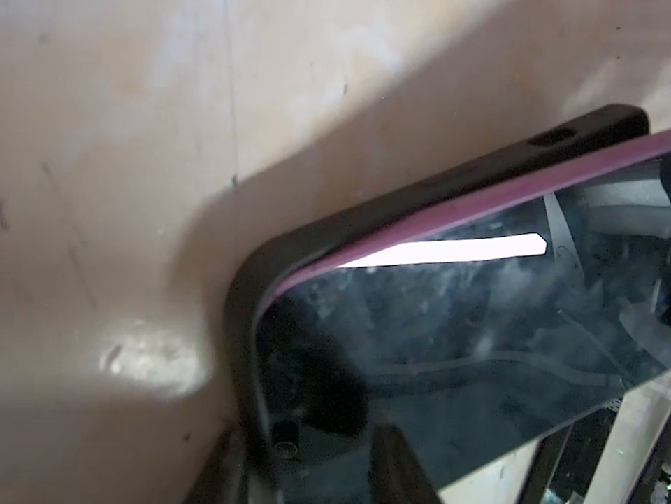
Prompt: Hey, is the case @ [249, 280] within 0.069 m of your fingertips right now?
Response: Yes.

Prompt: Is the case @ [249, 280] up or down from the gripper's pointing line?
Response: Up.

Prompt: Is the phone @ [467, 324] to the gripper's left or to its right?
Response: Right.

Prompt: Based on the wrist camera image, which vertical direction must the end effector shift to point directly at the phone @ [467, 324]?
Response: Up.

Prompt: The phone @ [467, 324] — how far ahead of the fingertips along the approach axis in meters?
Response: About 0.02 m.

